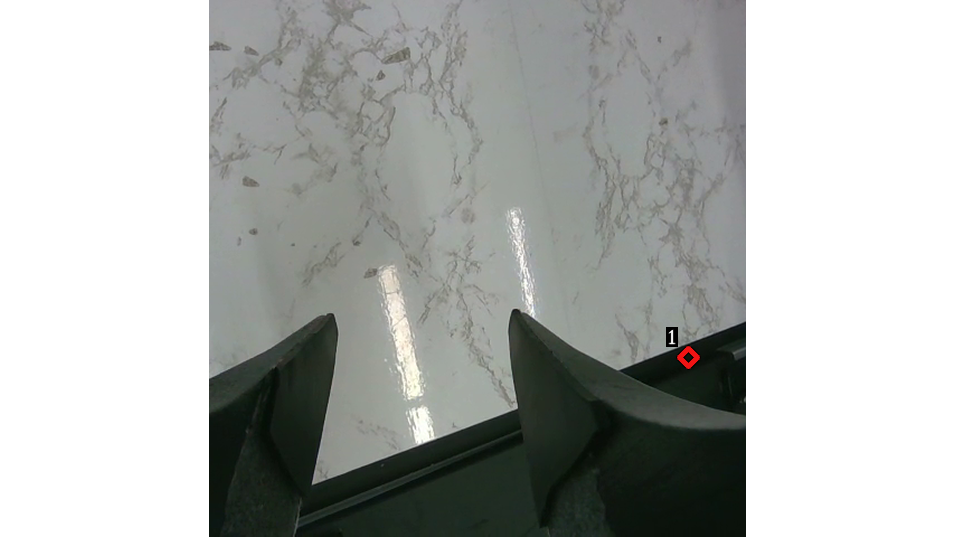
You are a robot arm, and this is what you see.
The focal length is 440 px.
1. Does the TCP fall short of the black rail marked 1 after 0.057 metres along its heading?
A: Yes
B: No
A
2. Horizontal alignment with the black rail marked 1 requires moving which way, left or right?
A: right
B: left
A
